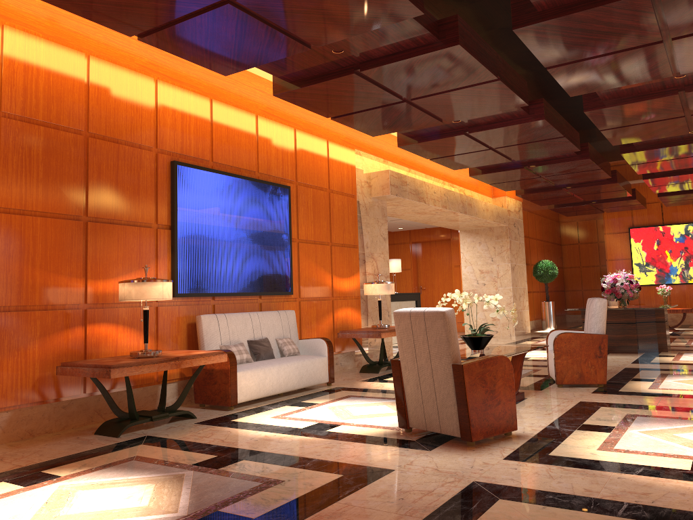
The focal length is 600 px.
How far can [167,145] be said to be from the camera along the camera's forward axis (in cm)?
640

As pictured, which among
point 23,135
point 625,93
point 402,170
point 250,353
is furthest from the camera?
point 402,170

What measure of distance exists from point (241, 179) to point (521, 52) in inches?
156

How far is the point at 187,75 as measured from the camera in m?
6.76

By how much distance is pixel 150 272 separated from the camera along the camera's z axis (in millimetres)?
6071

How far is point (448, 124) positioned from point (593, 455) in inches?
207

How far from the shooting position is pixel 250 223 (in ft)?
24.1

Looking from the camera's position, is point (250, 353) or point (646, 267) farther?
point (646, 267)

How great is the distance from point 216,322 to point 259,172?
2142 millimetres

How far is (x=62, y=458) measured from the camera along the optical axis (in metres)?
4.23

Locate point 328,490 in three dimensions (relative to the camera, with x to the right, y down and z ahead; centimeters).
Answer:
(-10, 141, 332)

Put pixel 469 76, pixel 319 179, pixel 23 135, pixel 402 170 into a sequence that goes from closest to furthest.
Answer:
1. pixel 23 135
2. pixel 469 76
3. pixel 319 179
4. pixel 402 170

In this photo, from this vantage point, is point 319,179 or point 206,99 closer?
point 206,99

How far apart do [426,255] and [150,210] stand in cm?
1273

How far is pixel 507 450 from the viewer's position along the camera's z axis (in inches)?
158

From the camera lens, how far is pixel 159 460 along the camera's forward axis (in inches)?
161

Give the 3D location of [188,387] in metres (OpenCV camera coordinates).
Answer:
(-1.44, 1.38, 5.47)

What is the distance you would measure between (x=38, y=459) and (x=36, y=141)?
2625 mm

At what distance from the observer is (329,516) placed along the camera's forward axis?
2.92 meters

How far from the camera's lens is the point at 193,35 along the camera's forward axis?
16.4 feet

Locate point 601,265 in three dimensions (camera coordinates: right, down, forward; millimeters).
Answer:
(8620, 981, 20234)

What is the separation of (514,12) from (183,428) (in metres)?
4.53

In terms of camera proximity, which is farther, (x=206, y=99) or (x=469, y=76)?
(x=206, y=99)
